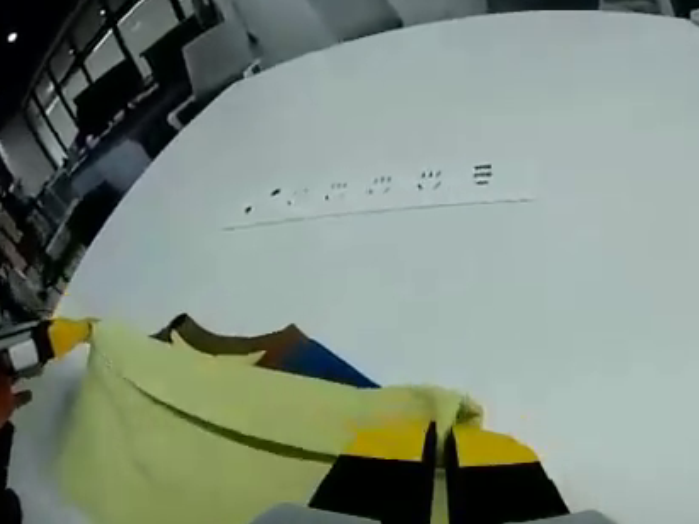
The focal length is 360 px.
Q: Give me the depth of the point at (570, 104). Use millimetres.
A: 275 mm.
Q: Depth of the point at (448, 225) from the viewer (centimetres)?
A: 23.3 cm.
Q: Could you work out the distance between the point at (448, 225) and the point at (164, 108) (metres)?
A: 2.121 m.
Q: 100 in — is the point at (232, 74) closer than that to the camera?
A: Yes.
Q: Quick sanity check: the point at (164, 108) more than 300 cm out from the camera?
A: No.
